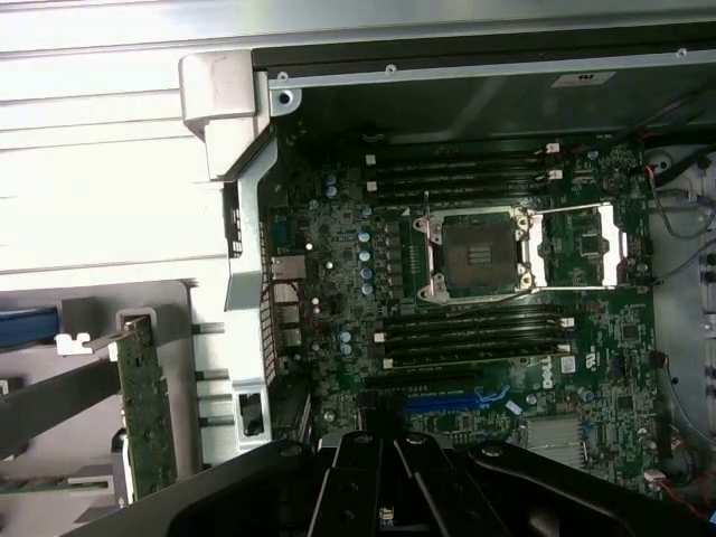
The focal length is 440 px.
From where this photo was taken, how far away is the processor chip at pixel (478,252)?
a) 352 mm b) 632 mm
a
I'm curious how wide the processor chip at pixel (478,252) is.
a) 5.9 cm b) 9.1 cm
a
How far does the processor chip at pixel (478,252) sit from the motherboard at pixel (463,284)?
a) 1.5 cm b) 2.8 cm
b
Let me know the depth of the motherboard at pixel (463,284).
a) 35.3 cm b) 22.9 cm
a
